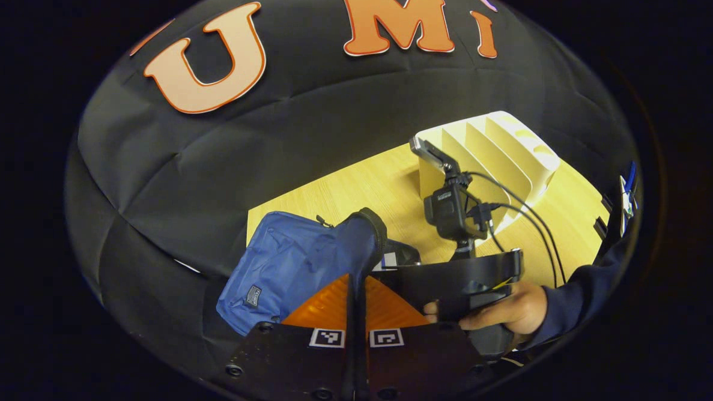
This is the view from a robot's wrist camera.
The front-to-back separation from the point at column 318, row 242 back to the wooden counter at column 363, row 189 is 20.3 cm.
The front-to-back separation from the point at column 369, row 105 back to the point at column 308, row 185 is 15.0 cm.
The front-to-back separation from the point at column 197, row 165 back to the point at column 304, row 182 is 22.1 cm.
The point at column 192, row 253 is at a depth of 48.0 cm.
